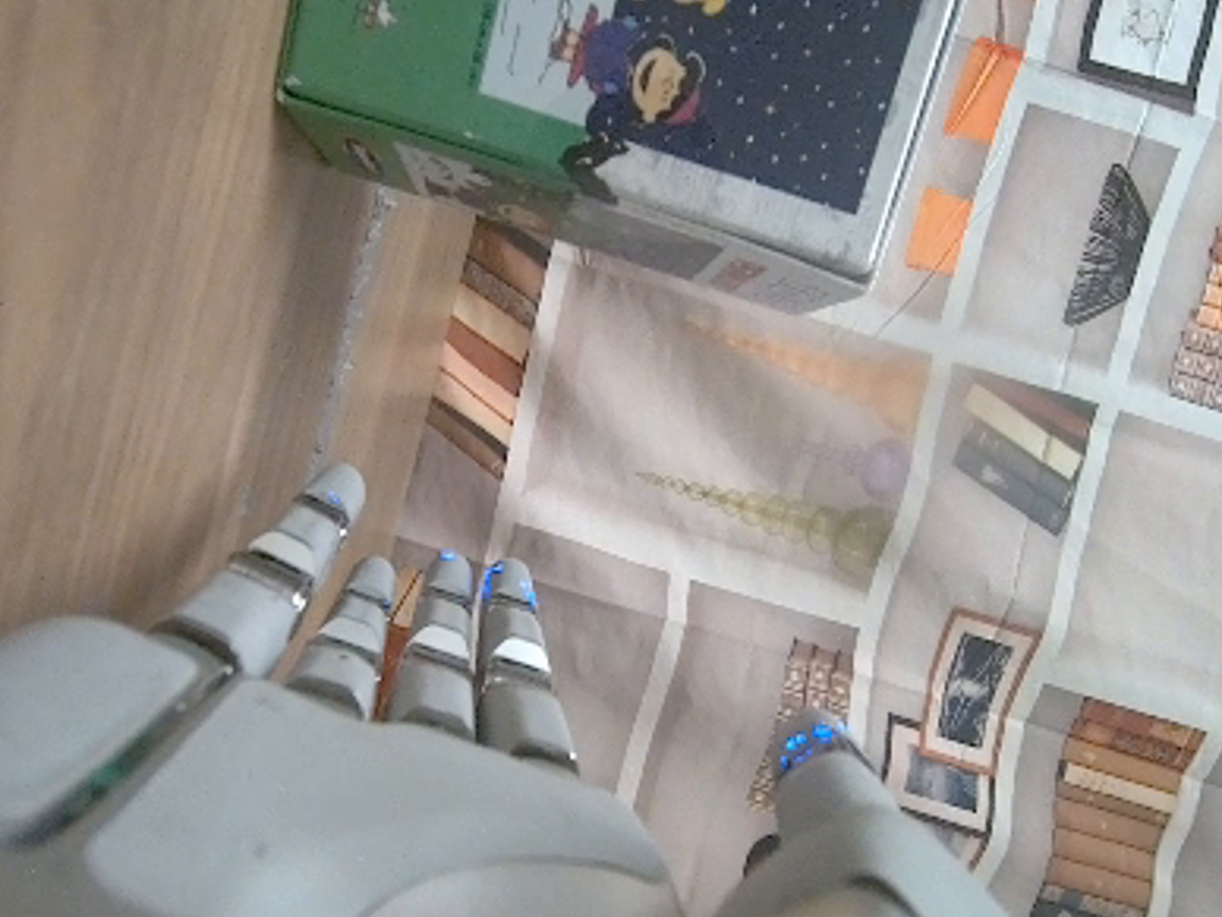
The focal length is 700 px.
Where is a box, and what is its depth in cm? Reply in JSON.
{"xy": [666, 108], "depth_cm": 16.8}
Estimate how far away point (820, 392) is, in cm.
54.4
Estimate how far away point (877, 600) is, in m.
0.562
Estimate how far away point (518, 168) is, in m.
0.172
